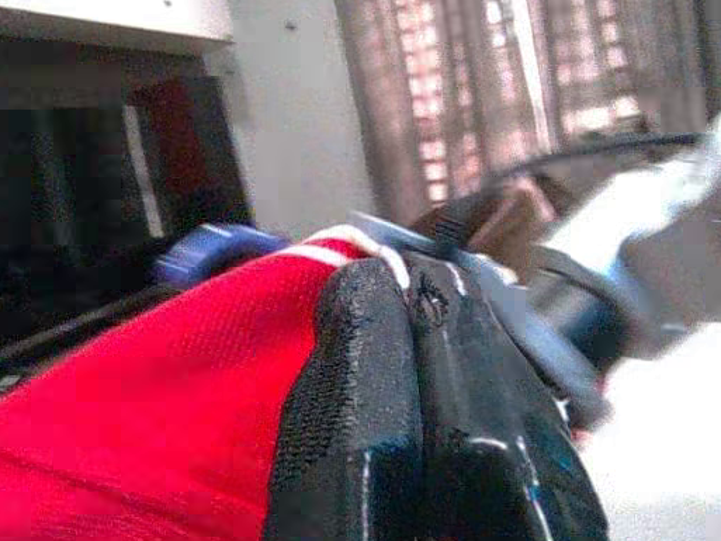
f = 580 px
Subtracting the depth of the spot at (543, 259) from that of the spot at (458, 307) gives -15.4 centimetres.
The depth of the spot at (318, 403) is 6.3 centimetres.
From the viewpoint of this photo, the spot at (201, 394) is 10.2 centimetres away.
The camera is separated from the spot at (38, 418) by 10.1 centimetres.
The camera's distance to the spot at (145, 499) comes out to 9.6 centimetres.
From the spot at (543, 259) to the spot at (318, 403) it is 18.5 centimetres.
